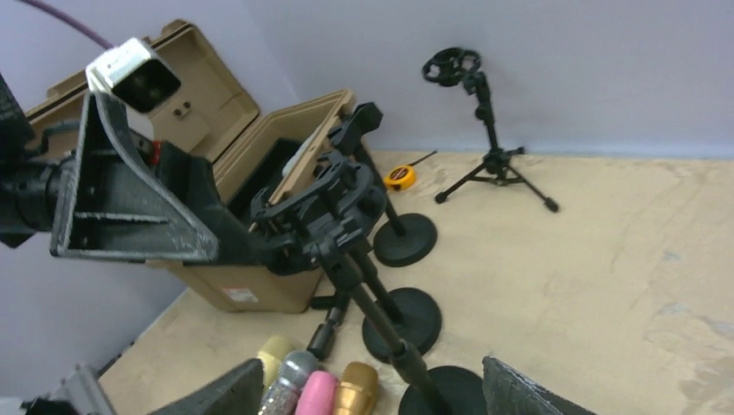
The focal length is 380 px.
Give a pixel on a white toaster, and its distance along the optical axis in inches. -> Not in frame
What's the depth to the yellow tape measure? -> About 22.4 in
